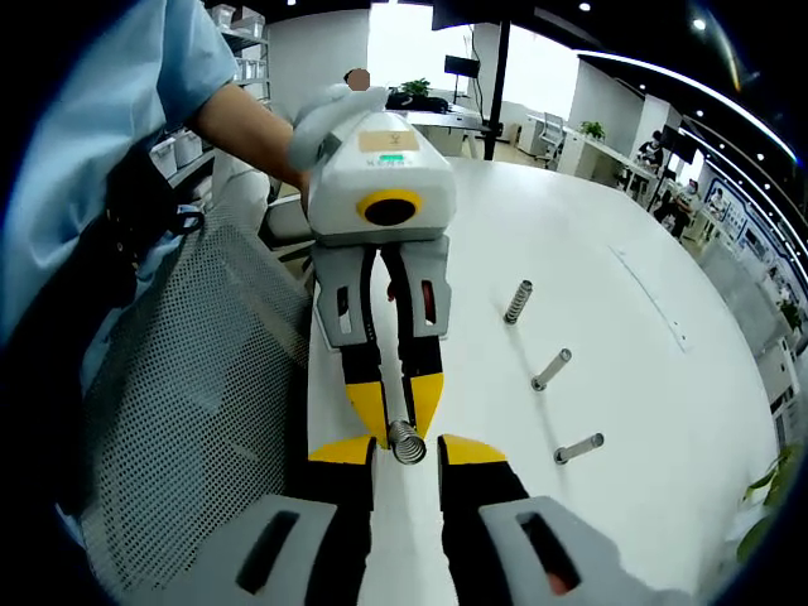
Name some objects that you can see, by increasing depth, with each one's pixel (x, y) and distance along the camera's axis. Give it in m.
- white desk: [472, 121]; 0.833 m
- green potted plant: [421, 86]; 2.107 m
- green potted plant: [594, 129]; 2.477 m
- white desk: [581, 155]; 2.487 m

